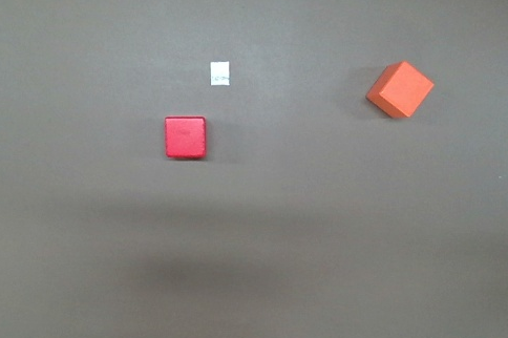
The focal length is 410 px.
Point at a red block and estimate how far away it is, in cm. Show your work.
Pixel: (185, 130)
Endpoints: (165, 138), (205, 138)
Span in pixels = 205 - 165 = 40 px
Real span: about 5.0 cm
Depth = focal length * real span / span in pixels = 410 * 5.0 / 40 = 51.2 cm
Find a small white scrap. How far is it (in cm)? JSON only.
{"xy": [219, 69], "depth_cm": 53.3}
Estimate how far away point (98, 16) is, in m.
0.520
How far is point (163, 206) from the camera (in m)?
0.570
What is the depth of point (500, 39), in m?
0.524
